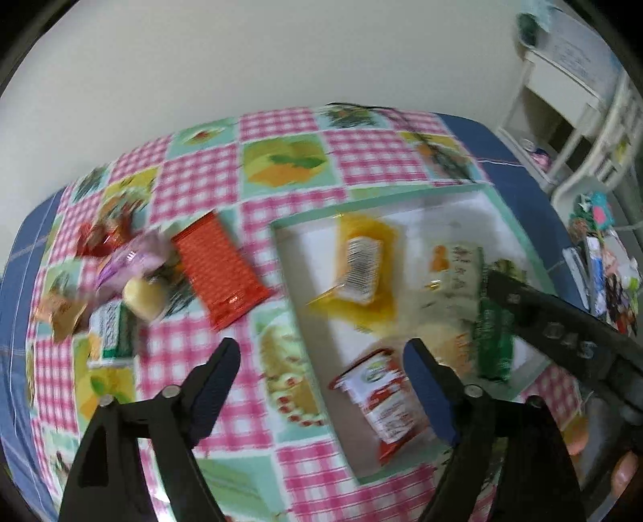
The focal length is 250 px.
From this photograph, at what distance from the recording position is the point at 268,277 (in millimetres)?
225

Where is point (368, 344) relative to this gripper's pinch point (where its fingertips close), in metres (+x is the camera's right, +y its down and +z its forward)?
(0.041, 0.023, 0.069)

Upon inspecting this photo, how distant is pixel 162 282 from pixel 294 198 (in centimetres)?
17.0

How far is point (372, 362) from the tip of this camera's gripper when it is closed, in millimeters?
61

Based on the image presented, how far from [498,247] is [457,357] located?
0.634 ft

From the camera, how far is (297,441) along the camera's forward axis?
16.4cm

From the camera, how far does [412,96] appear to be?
14.71 inches

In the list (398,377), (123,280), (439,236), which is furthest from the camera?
(439,236)

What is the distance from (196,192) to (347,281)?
8.81 inches

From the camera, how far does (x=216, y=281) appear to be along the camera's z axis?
0.694 ft

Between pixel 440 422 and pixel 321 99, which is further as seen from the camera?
pixel 321 99

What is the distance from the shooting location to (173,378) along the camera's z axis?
0.179 meters

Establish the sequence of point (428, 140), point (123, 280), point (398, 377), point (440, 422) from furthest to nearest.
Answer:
point (428, 140) > point (123, 280) > point (398, 377) > point (440, 422)

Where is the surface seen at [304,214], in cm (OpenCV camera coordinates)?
(-1.4, -5.7, 22.2)

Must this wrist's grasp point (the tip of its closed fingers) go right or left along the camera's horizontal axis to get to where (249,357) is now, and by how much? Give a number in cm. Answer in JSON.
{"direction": "left", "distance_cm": 5.9}

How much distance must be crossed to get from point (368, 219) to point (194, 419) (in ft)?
0.627

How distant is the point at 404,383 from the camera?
16.2 centimetres

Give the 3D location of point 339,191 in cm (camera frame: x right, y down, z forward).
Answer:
(2.2, -9.8, 27.3)

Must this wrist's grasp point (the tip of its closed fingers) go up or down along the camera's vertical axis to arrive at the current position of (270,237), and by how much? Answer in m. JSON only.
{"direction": "up", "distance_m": 0.068}

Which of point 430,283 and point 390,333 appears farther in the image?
point 430,283

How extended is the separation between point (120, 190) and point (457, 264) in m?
0.458

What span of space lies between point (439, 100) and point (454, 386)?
556 millimetres

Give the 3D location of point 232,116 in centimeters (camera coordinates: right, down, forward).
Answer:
(-15.2, -27.5, 34.3)

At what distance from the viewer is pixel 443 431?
6.6 cm

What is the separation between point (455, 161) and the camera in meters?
0.318

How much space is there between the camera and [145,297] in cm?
18.2

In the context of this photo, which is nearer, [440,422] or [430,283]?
[440,422]
